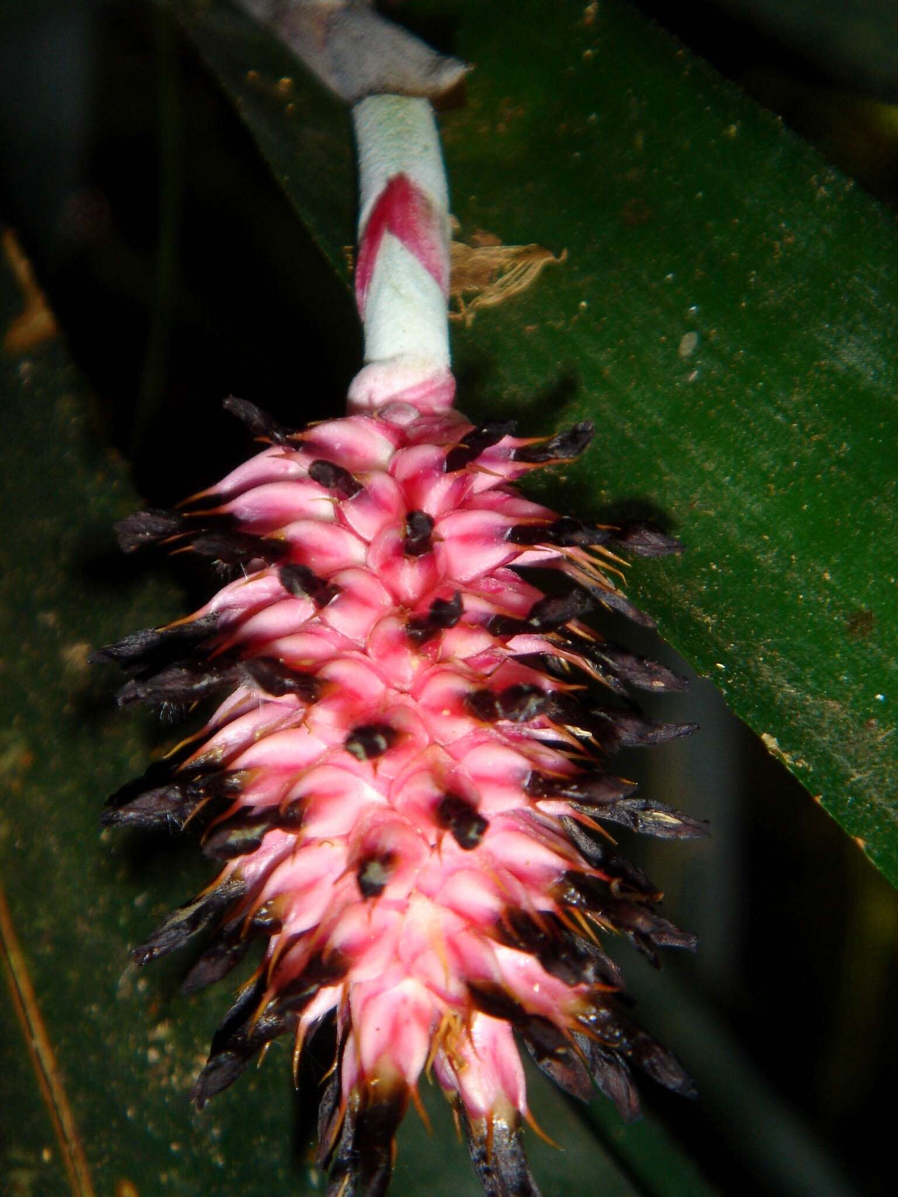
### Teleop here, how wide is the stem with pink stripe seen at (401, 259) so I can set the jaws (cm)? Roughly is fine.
About 1 cm.

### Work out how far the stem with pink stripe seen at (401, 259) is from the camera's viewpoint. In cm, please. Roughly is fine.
That's 16 cm.

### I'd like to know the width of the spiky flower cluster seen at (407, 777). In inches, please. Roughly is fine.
I'd say 3 in.

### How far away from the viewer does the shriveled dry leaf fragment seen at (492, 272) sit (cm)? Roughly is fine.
About 17 cm from the camera.

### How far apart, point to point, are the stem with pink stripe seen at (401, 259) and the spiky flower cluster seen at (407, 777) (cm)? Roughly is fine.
7 cm or so.

